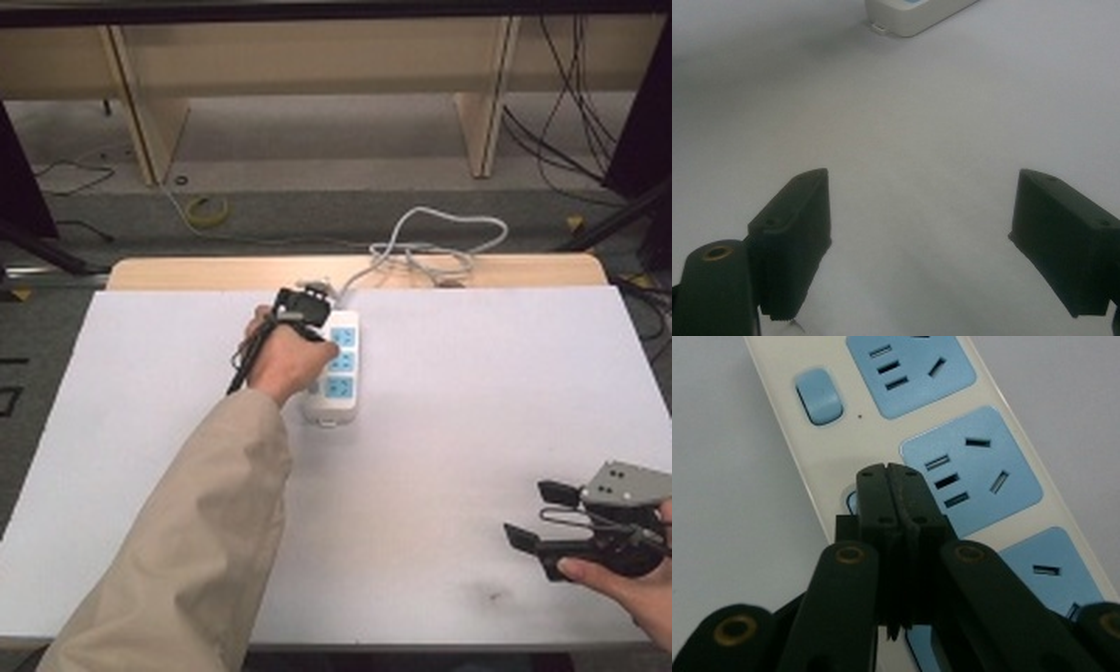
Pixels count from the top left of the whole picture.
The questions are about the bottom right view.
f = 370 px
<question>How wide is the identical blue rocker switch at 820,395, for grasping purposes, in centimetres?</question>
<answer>1.1 centimetres</answer>
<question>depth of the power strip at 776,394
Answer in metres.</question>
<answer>0.121 metres</answer>
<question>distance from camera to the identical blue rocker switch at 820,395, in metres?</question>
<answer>0.118 metres</answer>
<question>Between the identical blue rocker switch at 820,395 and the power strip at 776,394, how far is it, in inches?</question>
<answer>0.6 inches</answer>
